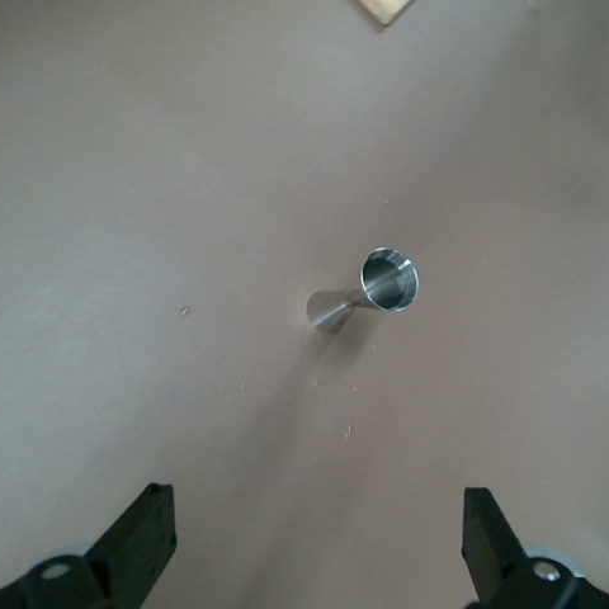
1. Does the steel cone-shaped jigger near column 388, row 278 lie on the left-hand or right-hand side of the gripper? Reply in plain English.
Relative to the end effector, the steel cone-shaped jigger near column 388, row 278 falls on the right.
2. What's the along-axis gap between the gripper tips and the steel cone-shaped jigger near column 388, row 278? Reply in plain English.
The along-axis distance from the fingertips to the steel cone-shaped jigger near column 388, row 278 works out to 8.8 inches.
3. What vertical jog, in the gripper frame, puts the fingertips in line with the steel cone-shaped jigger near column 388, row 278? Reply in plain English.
The TCP, moving up or down in the gripper's own frame to center on the steel cone-shaped jigger near column 388, row 278, needs to go 2.6 inches up.
